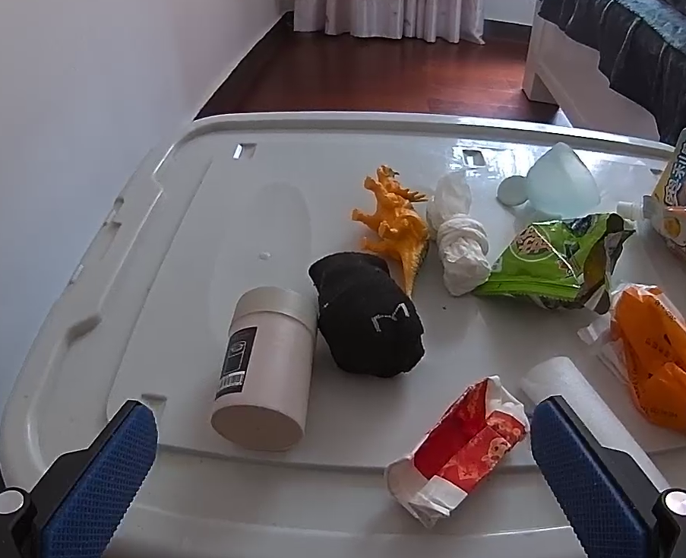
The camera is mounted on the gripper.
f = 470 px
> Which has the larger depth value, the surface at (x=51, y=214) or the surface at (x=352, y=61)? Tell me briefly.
The surface at (x=352, y=61), I'd say.
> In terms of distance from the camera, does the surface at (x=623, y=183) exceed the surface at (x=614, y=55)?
No
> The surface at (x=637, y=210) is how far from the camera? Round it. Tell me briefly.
About 0.35 m.
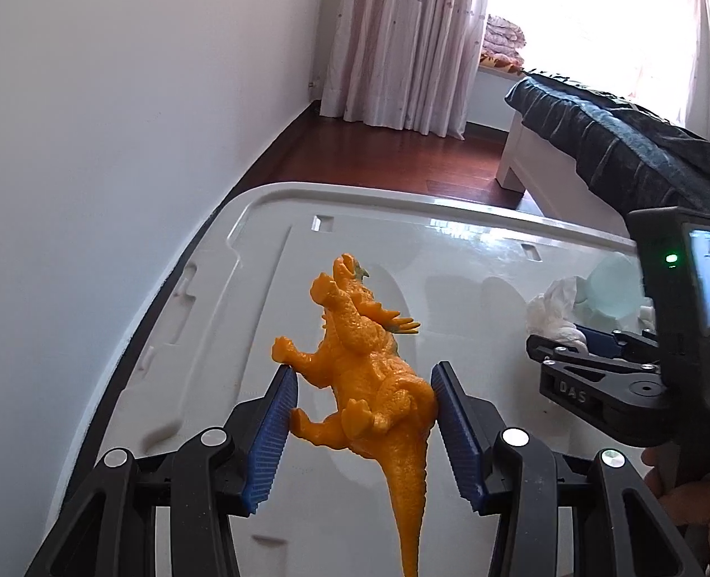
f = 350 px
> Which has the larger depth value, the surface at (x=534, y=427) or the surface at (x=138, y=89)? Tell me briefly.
The surface at (x=138, y=89), I'd say.
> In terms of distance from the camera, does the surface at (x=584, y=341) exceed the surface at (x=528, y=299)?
No
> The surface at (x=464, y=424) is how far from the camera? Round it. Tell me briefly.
About 0.08 m.
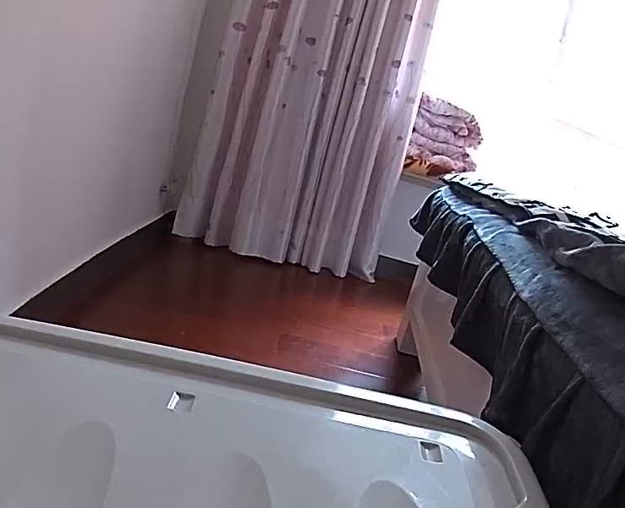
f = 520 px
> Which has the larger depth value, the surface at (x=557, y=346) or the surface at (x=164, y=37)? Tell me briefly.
The surface at (x=164, y=37), I'd say.
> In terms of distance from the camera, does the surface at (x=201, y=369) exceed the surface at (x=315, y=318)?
No
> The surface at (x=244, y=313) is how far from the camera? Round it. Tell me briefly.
About 1.54 m.
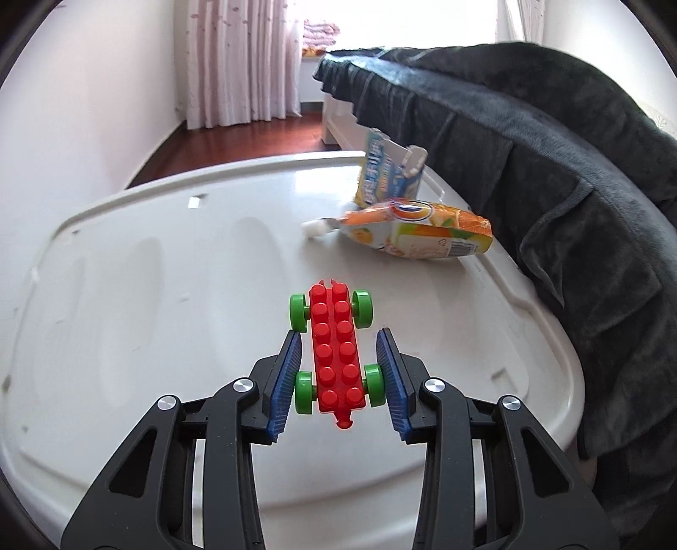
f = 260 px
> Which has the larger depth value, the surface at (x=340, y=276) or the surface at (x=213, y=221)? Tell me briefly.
The surface at (x=213, y=221), I'd say.
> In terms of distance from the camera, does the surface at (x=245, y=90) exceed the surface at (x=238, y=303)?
Yes
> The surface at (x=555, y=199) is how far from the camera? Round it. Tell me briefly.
About 0.18 m.
